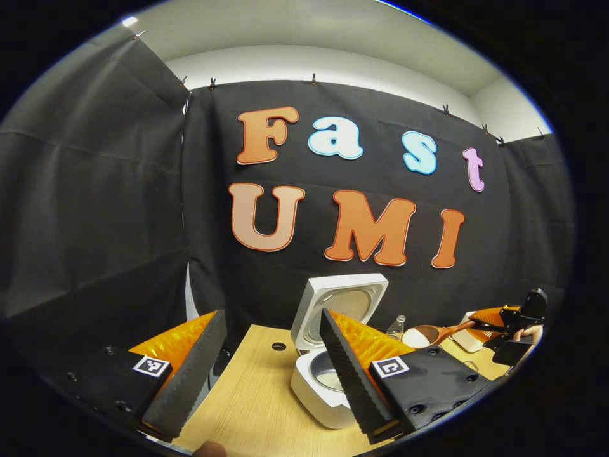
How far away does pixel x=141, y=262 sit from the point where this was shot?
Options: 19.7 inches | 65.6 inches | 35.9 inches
19.7 inches

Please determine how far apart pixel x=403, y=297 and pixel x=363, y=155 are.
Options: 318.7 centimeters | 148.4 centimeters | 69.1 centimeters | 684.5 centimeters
69.1 centimeters

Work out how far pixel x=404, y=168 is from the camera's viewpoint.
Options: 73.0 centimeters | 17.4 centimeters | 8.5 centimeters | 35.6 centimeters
73.0 centimeters

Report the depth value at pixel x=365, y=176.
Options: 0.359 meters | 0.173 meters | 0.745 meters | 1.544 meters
0.745 meters

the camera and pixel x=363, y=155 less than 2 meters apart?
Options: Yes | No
Yes

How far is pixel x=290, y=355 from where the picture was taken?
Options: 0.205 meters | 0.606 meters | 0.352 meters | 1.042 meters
0.606 meters

